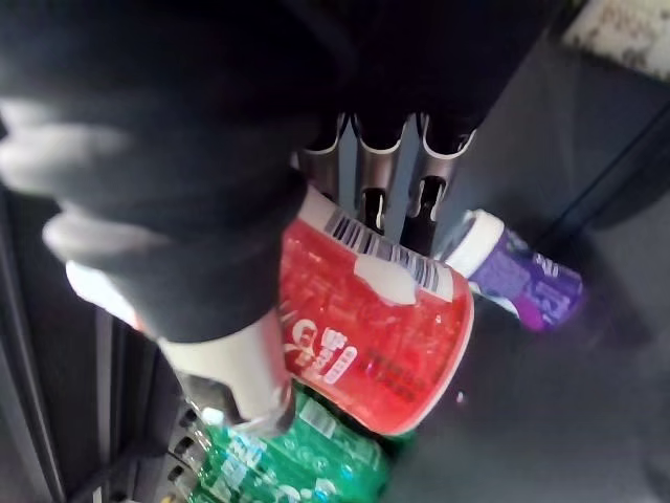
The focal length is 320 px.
does the surface at (445, 174) sit closer to the lens than the surface at (233, 331) does
Options: No | Yes
No
Checking: how far is the surface at (479, 45) from the surface at (445, 174)?
Options: 2.2 inches | 1.3 inches
2.2 inches
Which one's nearer, the surface at (107, 225) or the surface at (315, 331)?
Options: the surface at (315, 331) | the surface at (107, 225)
the surface at (107, 225)
How far is the surface at (483, 104) from me, looking through this camera?
Options: 6.5 inches | 3.2 inches | 4.6 inches | 2.3 inches
3.2 inches
Now determine: the surface at (345, 350) or the surface at (479, 45), which is farther from the camera?
Options: the surface at (345, 350) | the surface at (479, 45)
the surface at (345, 350)
How far is it from the surface at (315, 331) over to the surface at (483, 104)?
Options: 4.5 inches | 2.9 inches
2.9 inches
